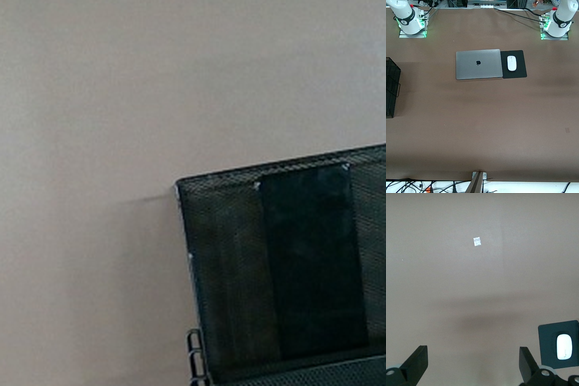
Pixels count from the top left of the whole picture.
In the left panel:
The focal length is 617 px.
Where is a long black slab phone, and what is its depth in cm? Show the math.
Position in the image: (310, 259)
Edge pixels: (269, 266), (357, 255)
Span in the image = √((357 - 269)² + (266 - 255)²) = 89 px
Physical span ≈ 7.9 cm
Depth = focal length × physical span / span in the image = 617 × 7.9 / 89 = 54.8 cm
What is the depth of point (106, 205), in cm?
54.3
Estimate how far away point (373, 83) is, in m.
0.525
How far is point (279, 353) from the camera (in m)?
0.561
